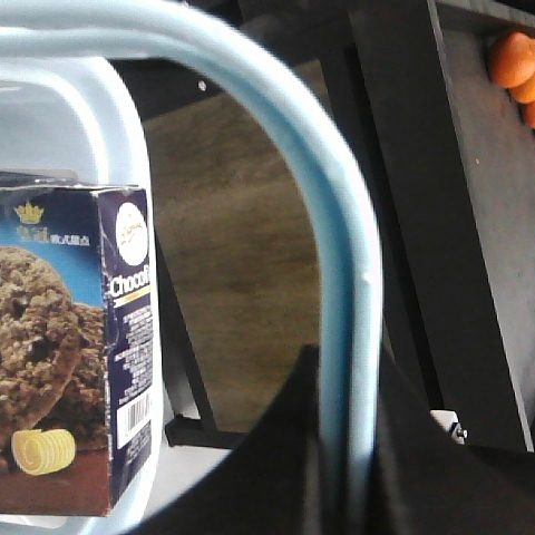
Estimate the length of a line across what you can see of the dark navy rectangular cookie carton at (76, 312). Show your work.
Physical size: about 12.1 cm
Edge pixels: (76, 184), (76, 514)
Size in pixels = 514 - 184 = 330 px
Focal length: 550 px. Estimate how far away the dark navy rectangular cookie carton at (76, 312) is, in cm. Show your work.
Distance from the camera = focal length * physical size / size in pixels = 550 * 12.1 / 330 = 20.2 cm
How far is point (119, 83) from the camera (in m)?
0.231
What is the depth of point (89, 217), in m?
0.196
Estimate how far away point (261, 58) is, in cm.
7.4
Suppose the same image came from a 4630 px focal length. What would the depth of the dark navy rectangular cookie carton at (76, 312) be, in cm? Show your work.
Distance from the camera = focal length * physical size / size in pixels = 4630 * 12.1 / 330 = 169.8 cm
